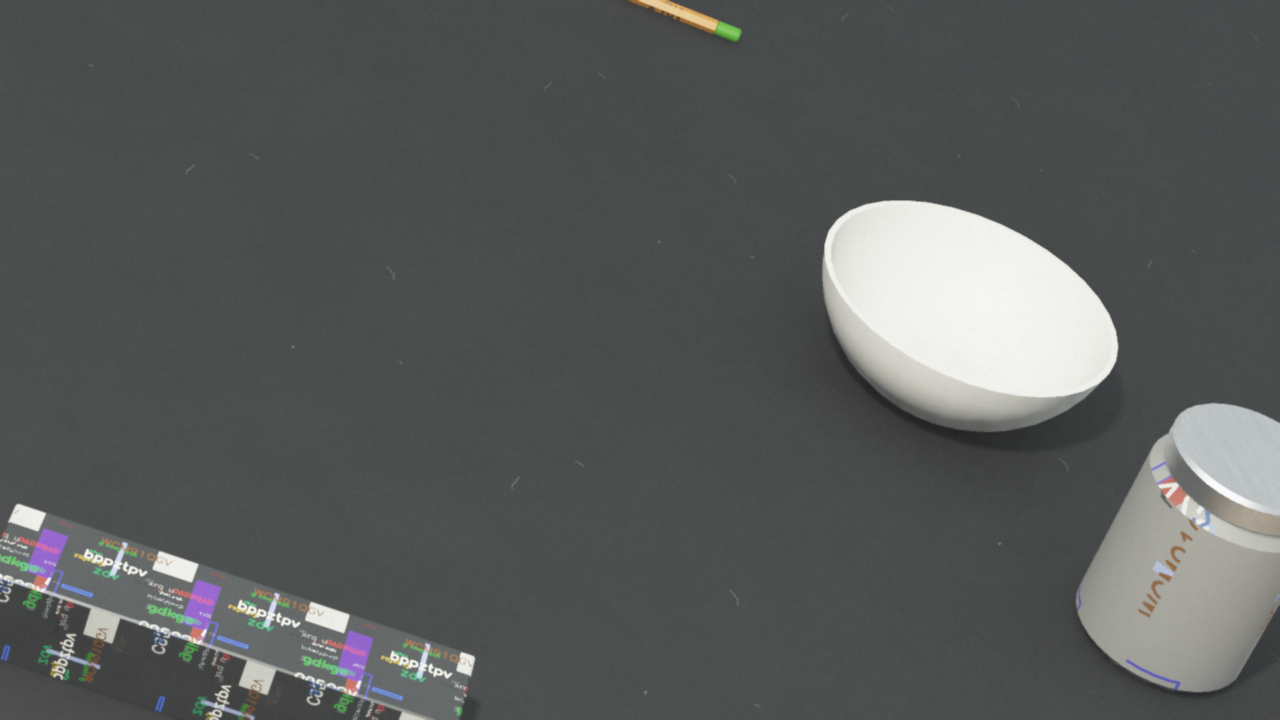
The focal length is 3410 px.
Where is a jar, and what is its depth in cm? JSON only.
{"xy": [1192, 554], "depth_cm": 149.6}
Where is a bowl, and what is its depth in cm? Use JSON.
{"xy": [962, 317], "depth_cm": 171.5}
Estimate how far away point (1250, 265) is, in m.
1.878
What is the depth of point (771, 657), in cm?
146.9
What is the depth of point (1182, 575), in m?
1.502
